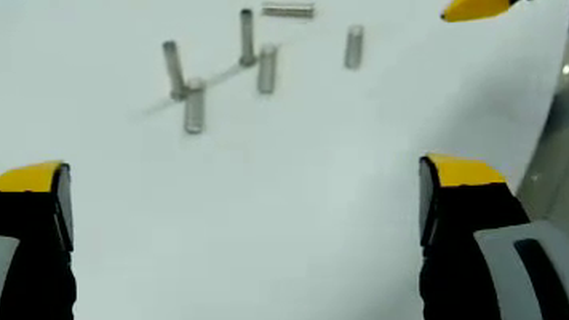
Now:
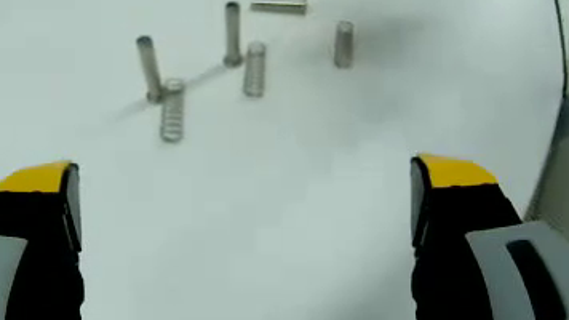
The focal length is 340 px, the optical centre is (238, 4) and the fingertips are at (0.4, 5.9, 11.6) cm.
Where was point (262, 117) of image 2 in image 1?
[275, 113]
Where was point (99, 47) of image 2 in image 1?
[124, 51]
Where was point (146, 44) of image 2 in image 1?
[170, 48]
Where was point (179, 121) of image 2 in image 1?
[200, 117]
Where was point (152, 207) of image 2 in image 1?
[176, 193]
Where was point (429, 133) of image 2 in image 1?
[430, 127]
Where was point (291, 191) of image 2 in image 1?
[302, 178]
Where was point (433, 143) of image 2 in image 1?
[434, 136]
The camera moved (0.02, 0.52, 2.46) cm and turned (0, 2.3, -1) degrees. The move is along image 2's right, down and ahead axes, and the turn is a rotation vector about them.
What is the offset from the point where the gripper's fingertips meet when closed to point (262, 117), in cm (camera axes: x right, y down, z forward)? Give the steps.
Match in image 1: (275, 113)
Lens distortion: small
Corrected for the turn = (275, 113) rotated by (0, -2.3, 1) degrees = (259, 113)
Disparity in y = 113 - 117 = -4 px, too small to triangulate
Depth: about 24.0 cm
Right of the camera: about 1.8 cm
Down from the camera: about 8.3 cm
From the fingertips = (right, down, depth) - fingertips = (1.8, 8.3, 24.0) - (0.4, 5.9, 11.6) = (1.4, 2.4, 12.4) cm
If I closed now, would that point be between the fingertips? no
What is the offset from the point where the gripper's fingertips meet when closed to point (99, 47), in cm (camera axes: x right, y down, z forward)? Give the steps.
Match in image 1: (124, 51)
Lens distortion: small
Corrected for the turn = (124, 51) rotated by (0, -2.3, 1) degrees = (108, 50)
Disparity in x = 108 - 99 = 9 px, too small to triangulate
Depth: about 30.4 cm
Right of the camera: about -13.3 cm
Down from the camera: about 4.0 cm
From the fingertips = (right, down, depth) - fingertips = (-13.3, 4.0, 30.4) - (0.4, 5.9, 11.6) = (-13.7, -1.9, 18.8) cm
If I closed now, would that point be between the fingertips? no
